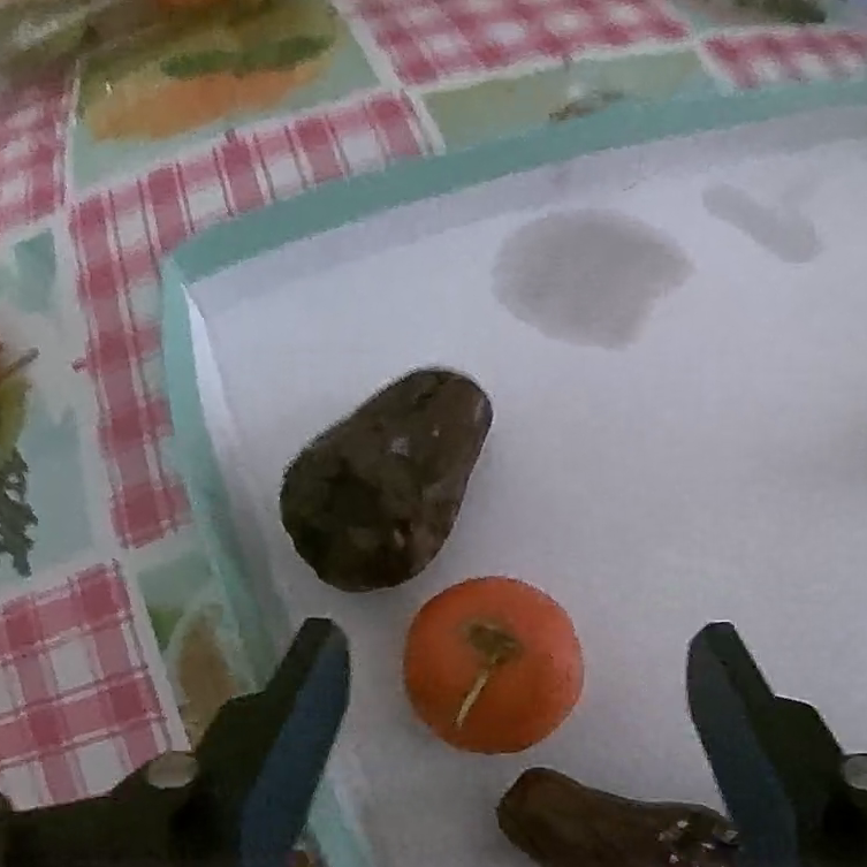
[INFO] the orange tomato-like fruit seen at 488,656_width: 3.4 cm.
[INFO] farther from lens, the white tray or the orange tomato-like fruit seen at 488,656: The white tray.
